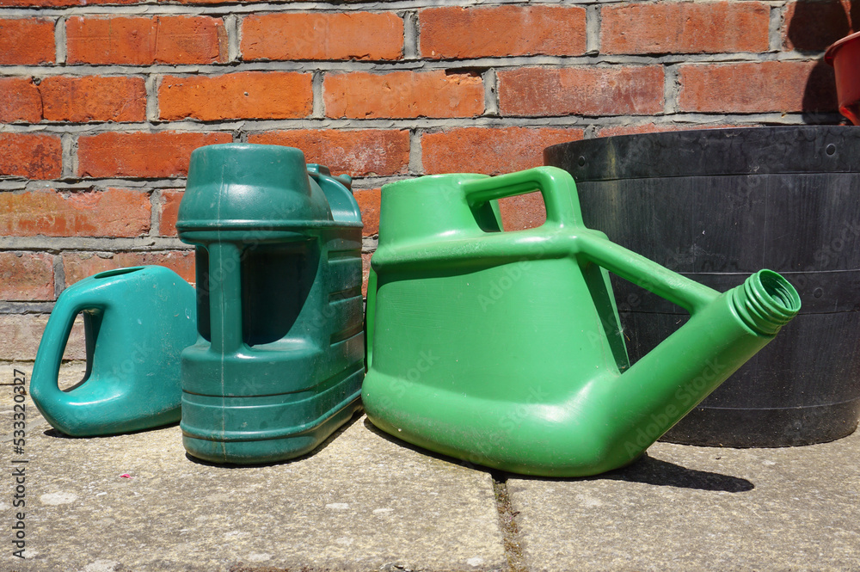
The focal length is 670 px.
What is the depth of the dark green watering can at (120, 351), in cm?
105.8
